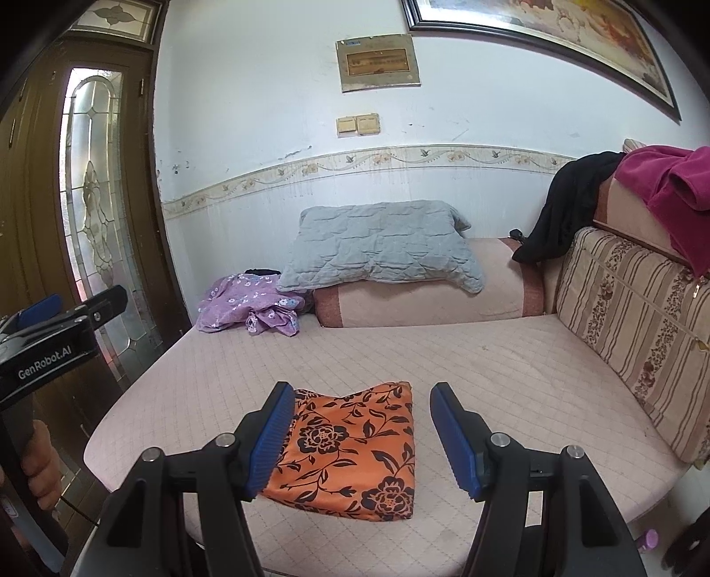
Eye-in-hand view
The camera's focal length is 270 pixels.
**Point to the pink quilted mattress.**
(510, 377)

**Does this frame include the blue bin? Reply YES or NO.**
NO

